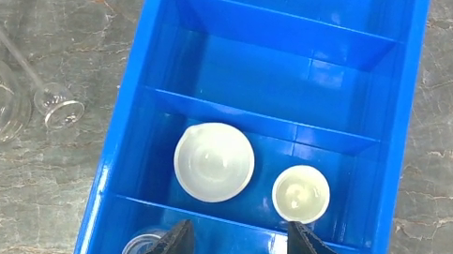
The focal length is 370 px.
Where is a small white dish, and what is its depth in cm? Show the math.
Location: (214, 156)
Edges: (173, 162), (253, 162)
Size in the image = 253 - 173 = 80 px
Actual size ≈ 6.4 cm
Depth = focal length × actual size / size in the image = 370 × 6.4 / 80 = 29.6 cm
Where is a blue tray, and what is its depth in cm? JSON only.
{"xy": [294, 49], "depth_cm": 33.0}
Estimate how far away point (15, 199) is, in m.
0.317
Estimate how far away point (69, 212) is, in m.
0.318
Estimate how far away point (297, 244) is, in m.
0.119
